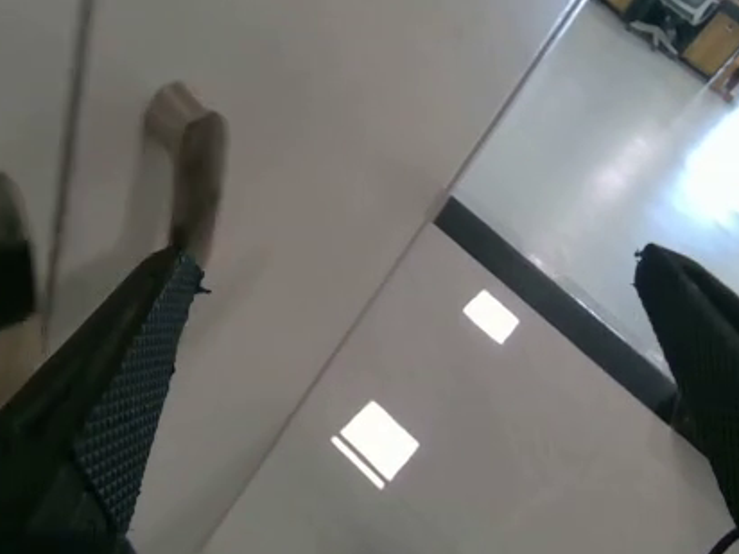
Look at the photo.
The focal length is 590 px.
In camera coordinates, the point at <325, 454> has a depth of 1.11 meters.
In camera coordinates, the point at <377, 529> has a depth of 1.06 meters.
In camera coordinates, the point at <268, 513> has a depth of 0.98 meters.
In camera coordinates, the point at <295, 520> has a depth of 0.99 meters.
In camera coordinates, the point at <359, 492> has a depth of 1.09 meters.
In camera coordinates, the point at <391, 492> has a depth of 1.13 meters.
